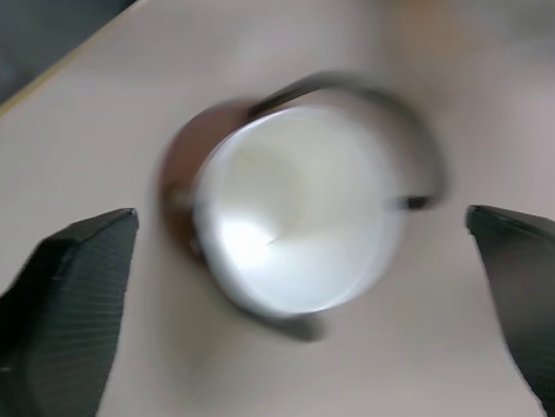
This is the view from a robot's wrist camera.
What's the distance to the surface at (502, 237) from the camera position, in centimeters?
approx. 9.0 cm

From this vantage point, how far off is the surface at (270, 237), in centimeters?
approx. 26.9 cm

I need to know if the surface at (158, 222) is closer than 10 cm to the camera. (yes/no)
no

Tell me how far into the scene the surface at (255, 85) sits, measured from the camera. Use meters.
approx. 0.269 m

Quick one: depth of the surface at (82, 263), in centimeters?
approx. 7.1 cm

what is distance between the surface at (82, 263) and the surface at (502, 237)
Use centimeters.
approx. 7.5 cm

